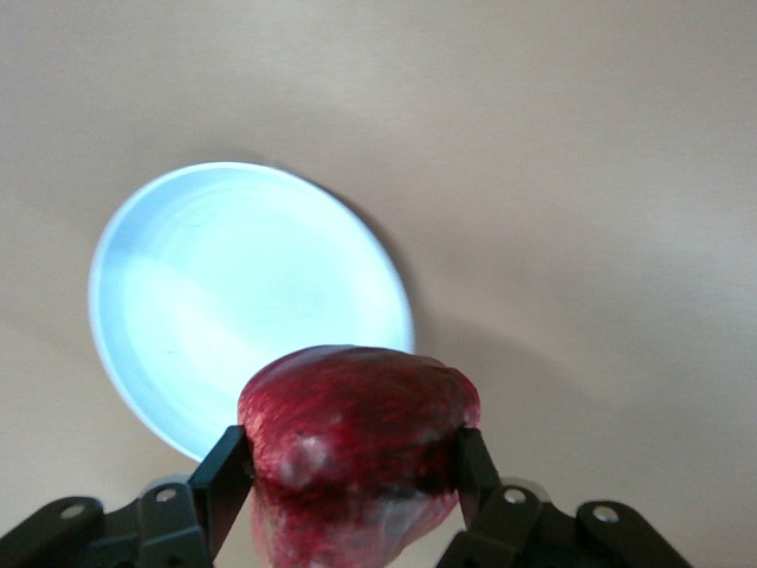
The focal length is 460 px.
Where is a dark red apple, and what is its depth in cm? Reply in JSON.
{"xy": [350, 425], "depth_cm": 12.3}
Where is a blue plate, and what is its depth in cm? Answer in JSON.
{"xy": [230, 266], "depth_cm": 28.1}
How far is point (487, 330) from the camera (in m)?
0.272
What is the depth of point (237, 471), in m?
0.139
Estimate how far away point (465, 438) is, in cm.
14.5
